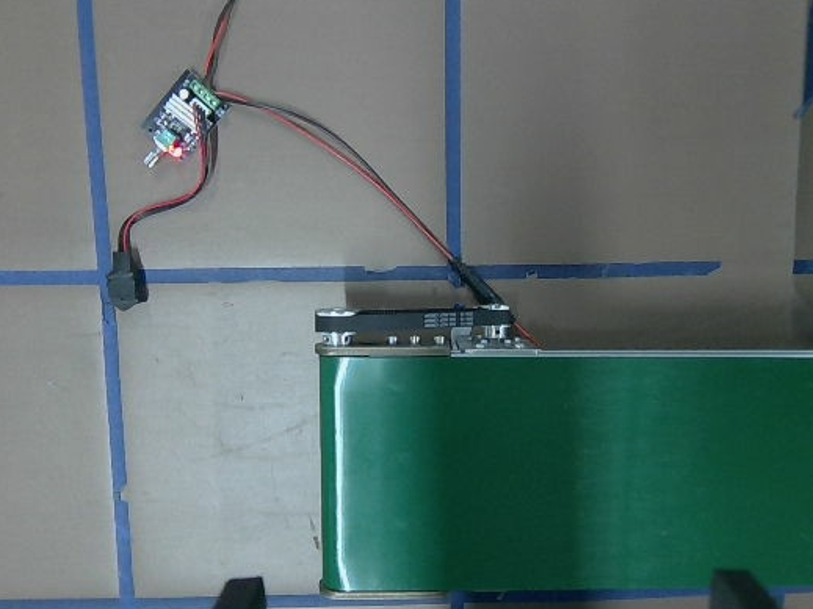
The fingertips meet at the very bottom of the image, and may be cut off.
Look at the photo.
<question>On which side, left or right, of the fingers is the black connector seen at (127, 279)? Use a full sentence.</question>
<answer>The black connector seen at (127, 279) lies to the gripper's left.</answer>
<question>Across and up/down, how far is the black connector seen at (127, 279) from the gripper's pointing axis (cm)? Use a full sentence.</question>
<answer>The alignment correction needed for the black connector seen at (127, 279) in the tool frame is 21.2 centimeters to the left and 5.4 centimeters up.</answer>
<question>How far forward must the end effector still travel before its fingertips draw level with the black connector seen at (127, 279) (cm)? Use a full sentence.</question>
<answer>The approach-axis offset between the TCP and the black connector seen at (127, 279) is 32.7 centimeters.</answer>
